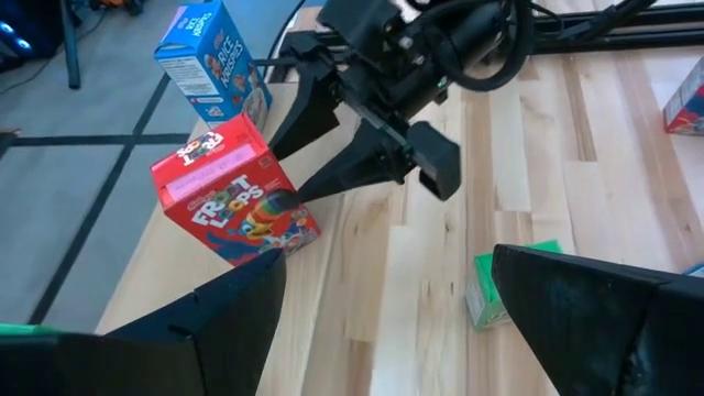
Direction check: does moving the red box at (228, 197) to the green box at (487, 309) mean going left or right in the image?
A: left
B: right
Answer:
B
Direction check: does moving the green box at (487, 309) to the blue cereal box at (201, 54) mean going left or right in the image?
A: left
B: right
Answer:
A
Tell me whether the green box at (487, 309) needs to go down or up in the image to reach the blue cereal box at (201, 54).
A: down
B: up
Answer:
B
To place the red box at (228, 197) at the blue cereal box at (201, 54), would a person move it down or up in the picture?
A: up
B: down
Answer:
A
